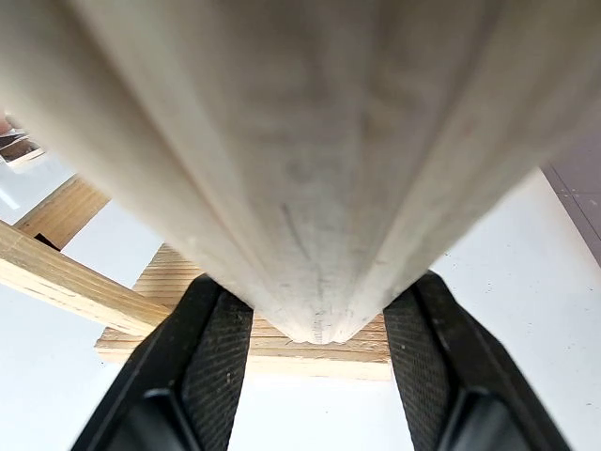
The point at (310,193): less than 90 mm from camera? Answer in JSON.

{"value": true}

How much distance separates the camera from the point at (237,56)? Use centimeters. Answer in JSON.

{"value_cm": 3.1}

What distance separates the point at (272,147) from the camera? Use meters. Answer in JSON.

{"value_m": 0.039}

